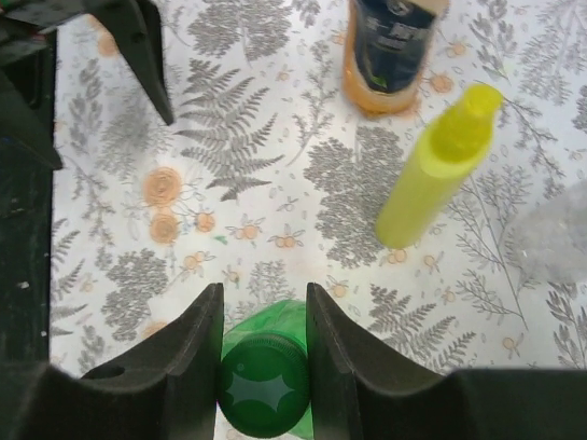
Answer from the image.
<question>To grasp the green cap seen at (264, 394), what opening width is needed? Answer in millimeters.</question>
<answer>25 mm</answer>
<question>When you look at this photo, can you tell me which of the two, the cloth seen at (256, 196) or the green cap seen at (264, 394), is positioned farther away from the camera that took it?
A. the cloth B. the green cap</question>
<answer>A. the cloth</answer>
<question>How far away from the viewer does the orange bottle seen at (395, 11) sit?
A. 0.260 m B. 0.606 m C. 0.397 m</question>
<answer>A. 0.260 m</answer>
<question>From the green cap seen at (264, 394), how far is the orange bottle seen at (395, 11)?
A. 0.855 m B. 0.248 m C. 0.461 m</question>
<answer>B. 0.248 m</answer>
